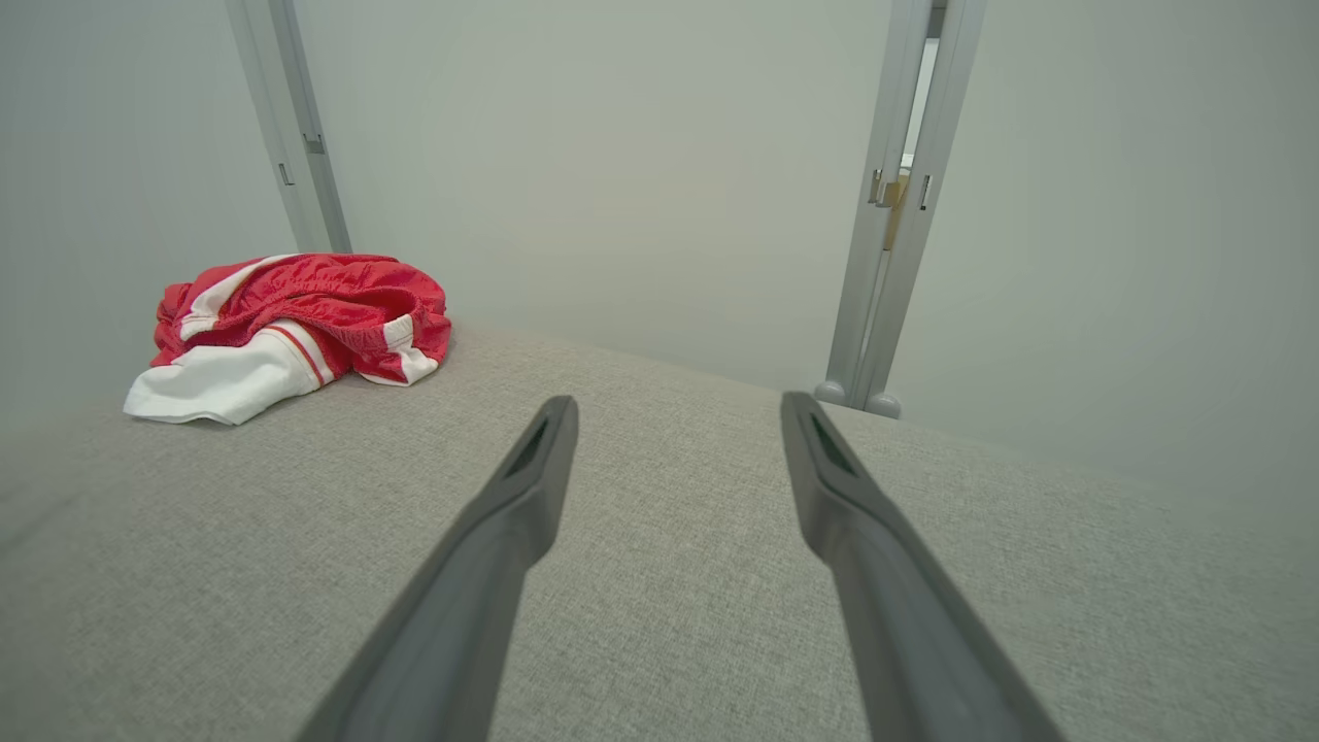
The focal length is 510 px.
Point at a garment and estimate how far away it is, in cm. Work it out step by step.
Position in the image: (295, 326)
Endpoints: (151, 362), (444, 297)
Size in the image = √((444 - 151)² + (362 - 297)²) = 300 px
Physical size ≈ 22.7 cm
Depth = focal length × physical size / size in the image = 510 × 22.7 / 300 = 38.6 cm
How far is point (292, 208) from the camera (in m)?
0.890
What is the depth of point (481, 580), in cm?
6.7
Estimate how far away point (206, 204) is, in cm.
77.1
